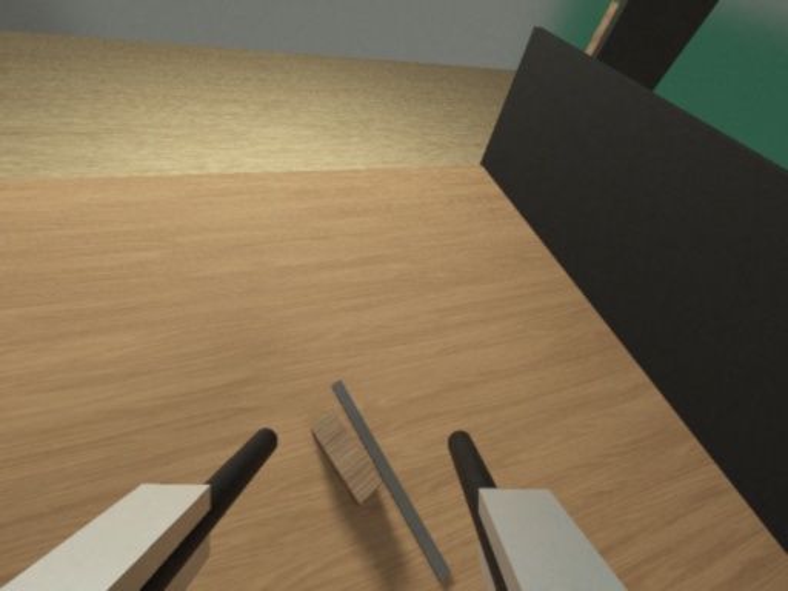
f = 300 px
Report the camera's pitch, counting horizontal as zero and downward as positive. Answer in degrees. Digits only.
52
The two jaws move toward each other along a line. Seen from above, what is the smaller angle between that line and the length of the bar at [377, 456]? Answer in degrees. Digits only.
55
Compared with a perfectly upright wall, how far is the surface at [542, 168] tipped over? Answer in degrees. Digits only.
0
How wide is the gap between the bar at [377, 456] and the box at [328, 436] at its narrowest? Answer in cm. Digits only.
1.0
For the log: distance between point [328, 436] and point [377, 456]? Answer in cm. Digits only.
8.4
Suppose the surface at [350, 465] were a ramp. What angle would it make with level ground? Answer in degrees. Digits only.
0
